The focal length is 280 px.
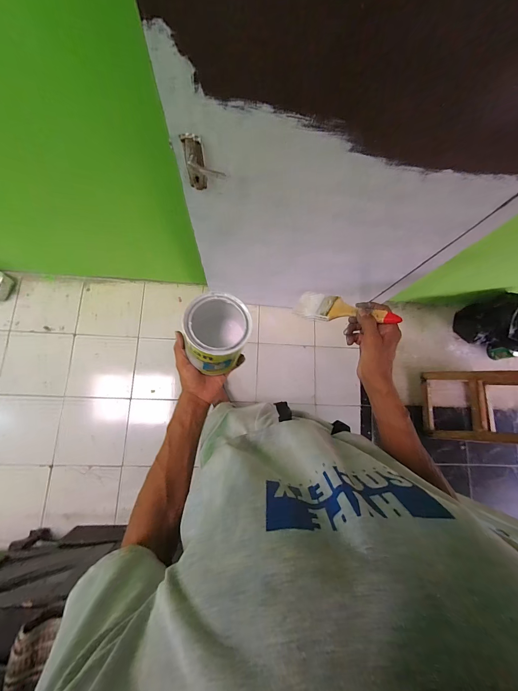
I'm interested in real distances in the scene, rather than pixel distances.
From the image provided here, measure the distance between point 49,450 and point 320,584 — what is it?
162.0 cm

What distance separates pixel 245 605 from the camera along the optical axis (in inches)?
6.58

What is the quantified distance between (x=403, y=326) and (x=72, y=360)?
75.15 inches

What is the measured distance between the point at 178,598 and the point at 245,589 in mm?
49

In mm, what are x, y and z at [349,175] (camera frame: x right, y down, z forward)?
(215, -403, 662)

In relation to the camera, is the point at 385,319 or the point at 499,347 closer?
the point at 385,319

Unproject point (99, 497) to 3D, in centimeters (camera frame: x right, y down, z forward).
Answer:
(-72.7, 69.2, 132.1)

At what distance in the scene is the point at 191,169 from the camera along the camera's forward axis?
0.638 meters

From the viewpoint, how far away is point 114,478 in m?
1.338

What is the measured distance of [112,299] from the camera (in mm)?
1494

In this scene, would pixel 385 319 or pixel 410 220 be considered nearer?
pixel 385 319

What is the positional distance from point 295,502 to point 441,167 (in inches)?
28.75

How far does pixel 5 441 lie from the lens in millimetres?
1369

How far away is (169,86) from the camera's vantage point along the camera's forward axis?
1.556 ft

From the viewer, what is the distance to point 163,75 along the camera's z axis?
18.00 inches

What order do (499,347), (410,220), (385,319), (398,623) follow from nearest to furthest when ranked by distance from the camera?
(398,623), (385,319), (410,220), (499,347)

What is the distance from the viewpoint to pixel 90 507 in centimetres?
131.5

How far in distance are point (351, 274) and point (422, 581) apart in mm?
1055

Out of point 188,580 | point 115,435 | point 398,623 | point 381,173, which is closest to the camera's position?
point 398,623

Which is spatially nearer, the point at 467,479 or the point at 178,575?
the point at 178,575

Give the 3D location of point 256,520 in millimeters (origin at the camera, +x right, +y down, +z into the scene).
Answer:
(-2, 138, 227)

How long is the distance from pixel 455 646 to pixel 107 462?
152.0 cm

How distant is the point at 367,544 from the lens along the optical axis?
0.189m
